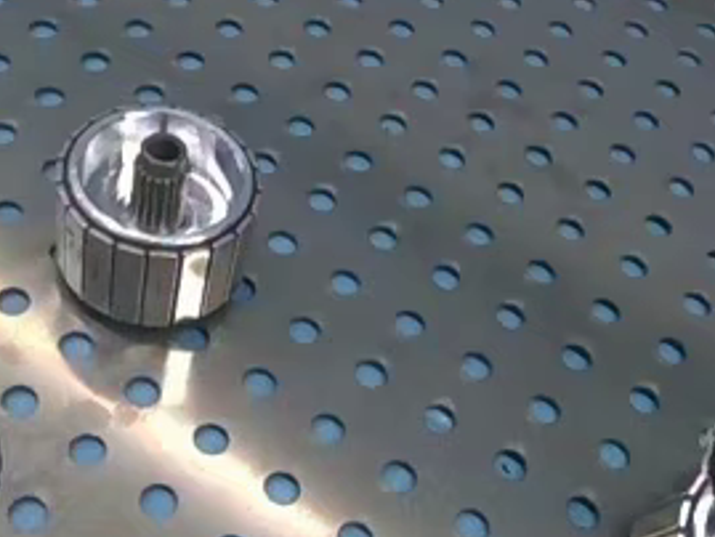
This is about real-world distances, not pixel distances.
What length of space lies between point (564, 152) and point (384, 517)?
0.11 meters

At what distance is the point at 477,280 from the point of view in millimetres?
234

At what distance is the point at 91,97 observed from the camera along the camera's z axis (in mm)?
238

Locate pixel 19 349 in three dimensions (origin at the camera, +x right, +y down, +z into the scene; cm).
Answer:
(-6.4, 1.5, 19.3)

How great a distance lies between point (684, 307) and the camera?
0.805 ft

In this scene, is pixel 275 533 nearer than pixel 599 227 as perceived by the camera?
Yes

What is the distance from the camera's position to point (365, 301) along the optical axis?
8.76 inches

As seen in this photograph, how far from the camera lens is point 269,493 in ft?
0.62

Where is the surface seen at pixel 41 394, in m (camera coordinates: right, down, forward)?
(-0.058, 0.023, 0.189)

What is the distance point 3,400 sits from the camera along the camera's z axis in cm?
18.7

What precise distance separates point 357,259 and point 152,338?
0.05 m

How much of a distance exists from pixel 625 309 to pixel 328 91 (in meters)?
0.09

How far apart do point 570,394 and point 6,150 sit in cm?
13.0

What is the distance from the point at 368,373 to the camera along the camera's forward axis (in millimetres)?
214

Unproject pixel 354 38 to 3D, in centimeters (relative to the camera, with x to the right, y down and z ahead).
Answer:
(-0.1, -5.8, 27.1)

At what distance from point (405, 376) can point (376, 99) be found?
0.256 feet

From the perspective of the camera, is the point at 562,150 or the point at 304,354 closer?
the point at 304,354

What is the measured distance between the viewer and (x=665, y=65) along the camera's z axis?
0.30 meters

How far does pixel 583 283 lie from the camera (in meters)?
0.24

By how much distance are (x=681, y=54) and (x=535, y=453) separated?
0.477ft

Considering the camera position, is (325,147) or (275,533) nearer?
(275,533)
